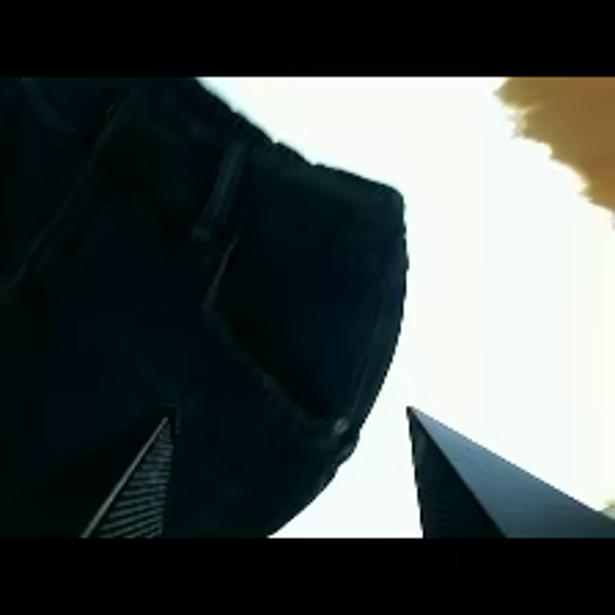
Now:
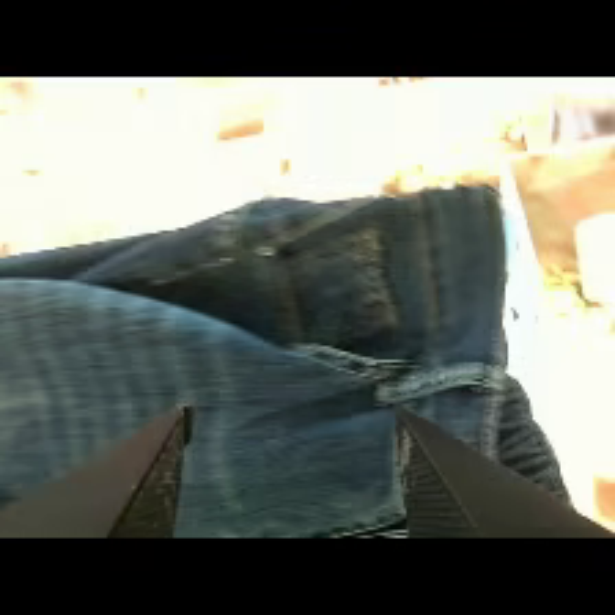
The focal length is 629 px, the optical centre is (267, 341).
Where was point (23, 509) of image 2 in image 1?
on the gripper
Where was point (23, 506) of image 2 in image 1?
on the gripper
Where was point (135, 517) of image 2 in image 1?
on the gripper
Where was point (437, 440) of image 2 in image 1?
on the gripper
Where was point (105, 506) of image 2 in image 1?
on the gripper
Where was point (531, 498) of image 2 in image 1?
on the gripper
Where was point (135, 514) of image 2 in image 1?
on the gripper
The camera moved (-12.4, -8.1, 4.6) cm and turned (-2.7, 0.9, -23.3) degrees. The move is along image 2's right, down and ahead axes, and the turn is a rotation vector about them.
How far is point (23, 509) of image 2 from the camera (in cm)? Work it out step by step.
Match in image 1: it moves with the camera, so can't triangulate
Depth ≈ 10.8 cm
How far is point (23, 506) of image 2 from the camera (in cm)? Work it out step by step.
Match in image 1: it moves with the camera, so can't triangulate
Depth ≈ 10.9 cm
